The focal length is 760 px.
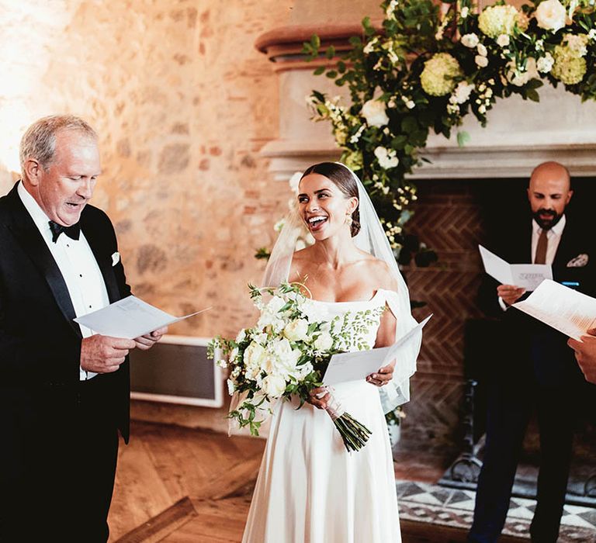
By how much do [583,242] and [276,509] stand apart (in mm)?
1900

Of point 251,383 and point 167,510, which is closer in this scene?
point 251,383

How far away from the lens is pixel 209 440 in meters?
5.46

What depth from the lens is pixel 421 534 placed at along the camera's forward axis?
3873mm

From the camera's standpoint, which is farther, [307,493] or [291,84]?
[291,84]

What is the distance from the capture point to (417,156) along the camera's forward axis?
465 centimetres

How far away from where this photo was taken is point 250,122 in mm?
5426

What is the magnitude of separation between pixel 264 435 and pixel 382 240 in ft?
8.87

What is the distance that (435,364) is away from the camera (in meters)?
5.40

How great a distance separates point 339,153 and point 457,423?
2109 millimetres

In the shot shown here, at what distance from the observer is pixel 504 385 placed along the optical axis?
3.57 meters

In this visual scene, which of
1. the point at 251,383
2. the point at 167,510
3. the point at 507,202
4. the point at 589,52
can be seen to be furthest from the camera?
the point at 507,202

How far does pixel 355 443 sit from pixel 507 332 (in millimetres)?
1368

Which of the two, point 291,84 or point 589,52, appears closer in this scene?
point 589,52

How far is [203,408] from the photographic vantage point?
5.70 m

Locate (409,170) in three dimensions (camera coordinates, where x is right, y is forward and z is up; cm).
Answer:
(59, 402, 54)

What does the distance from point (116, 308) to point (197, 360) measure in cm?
307

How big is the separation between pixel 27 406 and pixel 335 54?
298cm

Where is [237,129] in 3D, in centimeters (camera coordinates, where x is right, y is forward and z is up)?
(-44, 547, 102)

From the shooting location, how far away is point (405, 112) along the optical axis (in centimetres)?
383

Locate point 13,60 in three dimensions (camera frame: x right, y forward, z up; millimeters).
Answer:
(-2000, 5328, 1487)

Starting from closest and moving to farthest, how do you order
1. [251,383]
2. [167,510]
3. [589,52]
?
[251,383]
[589,52]
[167,510]

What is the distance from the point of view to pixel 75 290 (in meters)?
2.77
